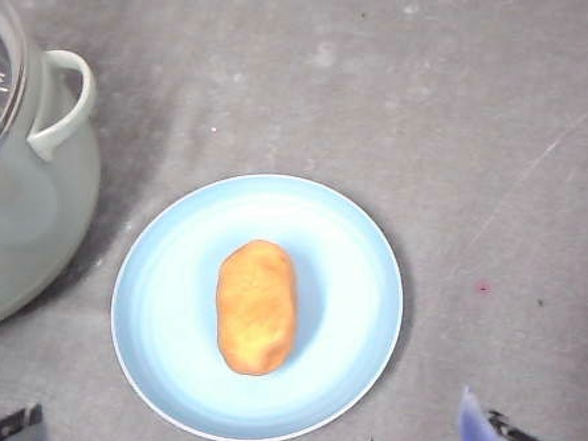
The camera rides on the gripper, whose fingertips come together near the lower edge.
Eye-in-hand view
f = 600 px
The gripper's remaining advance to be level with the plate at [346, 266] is 290 mm.
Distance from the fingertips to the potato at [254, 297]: 237 mm.
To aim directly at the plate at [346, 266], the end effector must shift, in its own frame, down.
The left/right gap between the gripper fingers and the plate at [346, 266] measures 64 mm right.
